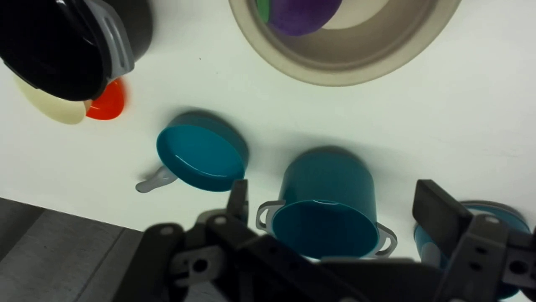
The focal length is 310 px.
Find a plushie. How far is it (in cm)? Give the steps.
Position in the image: (303, 16)
Edge pixels: (261, 18), (331, 18)
Span in pixels = 331 − 261 = 70 px
Actual span ≈ 4.7 cm
Distance = focal length × actual span ÷ span in pixels = 310 × 4.7 ÷ 70 = 20.8 cm
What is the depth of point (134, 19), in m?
0.252
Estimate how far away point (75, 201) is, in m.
0.591
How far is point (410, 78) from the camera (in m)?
0.277
